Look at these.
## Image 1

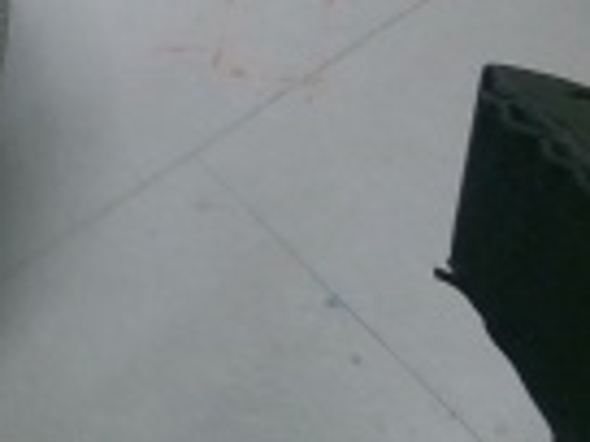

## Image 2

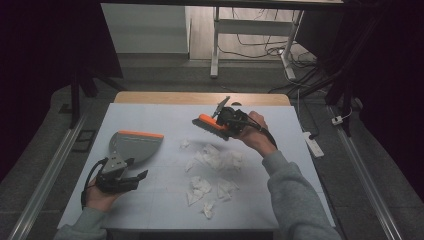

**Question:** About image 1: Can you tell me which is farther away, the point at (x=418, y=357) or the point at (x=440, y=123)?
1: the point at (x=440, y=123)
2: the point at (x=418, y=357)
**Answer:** 1

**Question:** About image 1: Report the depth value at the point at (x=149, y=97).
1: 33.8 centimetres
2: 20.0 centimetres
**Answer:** 2

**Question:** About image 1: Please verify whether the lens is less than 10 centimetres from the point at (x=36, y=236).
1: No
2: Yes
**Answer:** 1

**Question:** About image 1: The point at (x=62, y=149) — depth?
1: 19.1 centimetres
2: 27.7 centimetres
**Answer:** 1

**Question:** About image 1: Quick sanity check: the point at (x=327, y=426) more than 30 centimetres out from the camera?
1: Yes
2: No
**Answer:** 2

